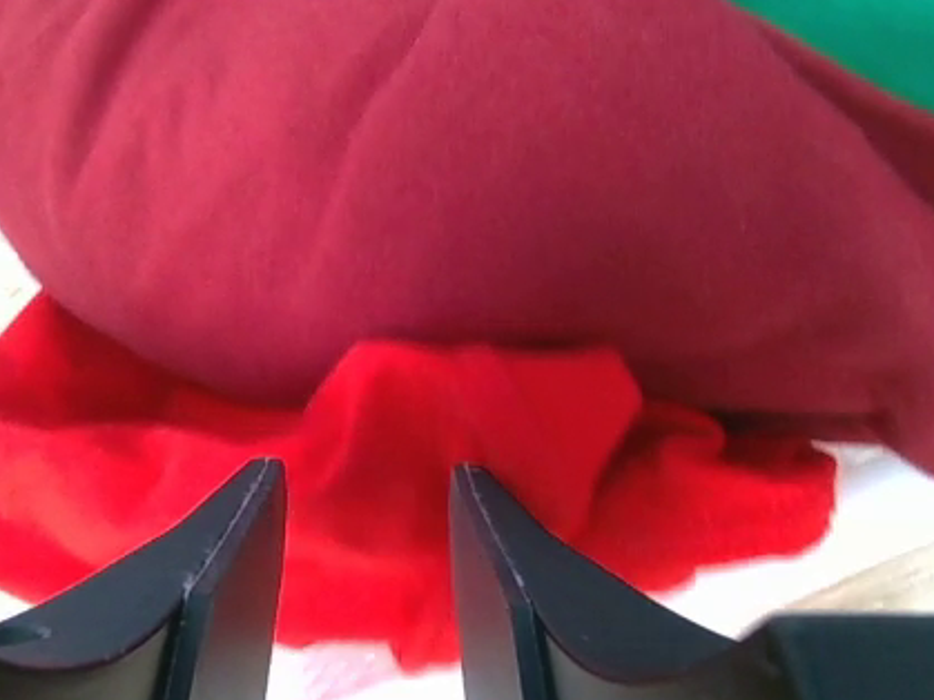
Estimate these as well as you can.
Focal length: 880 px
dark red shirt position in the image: (420, 130)
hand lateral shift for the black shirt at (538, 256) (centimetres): No black shirt in this image
